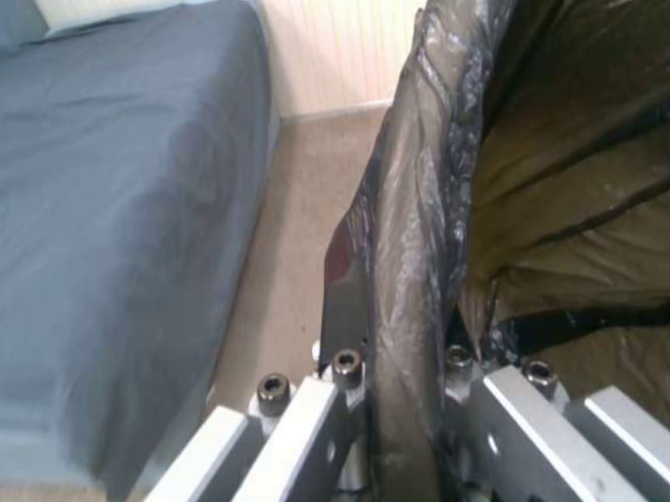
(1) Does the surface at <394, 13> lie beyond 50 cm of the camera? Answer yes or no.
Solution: Yes.
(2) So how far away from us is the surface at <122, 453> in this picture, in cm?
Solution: 38.0 cm.
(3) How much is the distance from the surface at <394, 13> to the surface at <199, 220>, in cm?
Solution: 63.0 cm.
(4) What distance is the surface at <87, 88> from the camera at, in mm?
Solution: 681 mm.
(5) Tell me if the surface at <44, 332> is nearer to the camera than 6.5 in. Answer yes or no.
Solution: No.
